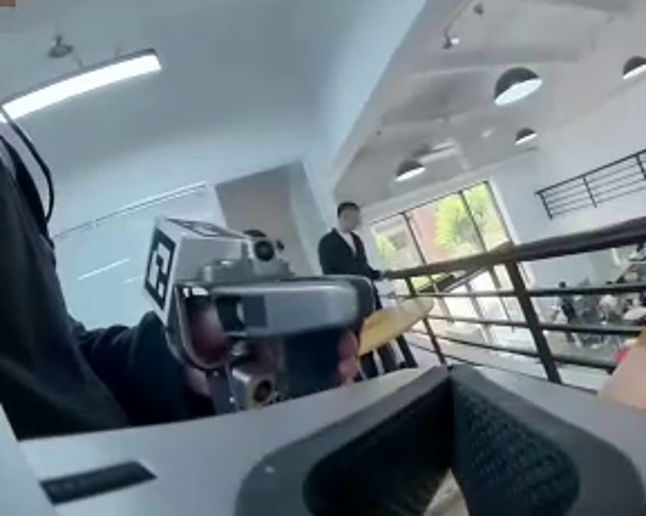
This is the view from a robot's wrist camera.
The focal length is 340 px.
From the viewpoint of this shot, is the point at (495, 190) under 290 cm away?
no

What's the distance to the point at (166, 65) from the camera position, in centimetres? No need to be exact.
291 cm

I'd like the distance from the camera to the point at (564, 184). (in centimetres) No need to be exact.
573 cm

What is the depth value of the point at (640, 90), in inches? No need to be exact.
136 in

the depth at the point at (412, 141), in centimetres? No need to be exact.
559 cm

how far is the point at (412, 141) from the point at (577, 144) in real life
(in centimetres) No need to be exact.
349 cm

